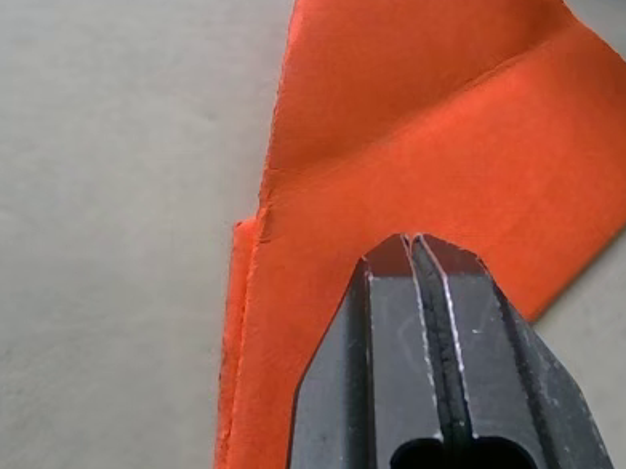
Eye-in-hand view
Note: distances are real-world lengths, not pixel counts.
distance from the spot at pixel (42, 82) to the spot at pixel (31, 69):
0.3 cm
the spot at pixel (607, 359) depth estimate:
10.4 cm
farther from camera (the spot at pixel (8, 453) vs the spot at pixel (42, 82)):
The spot at pixel (42, 82)
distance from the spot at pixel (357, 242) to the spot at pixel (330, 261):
0.7 cm
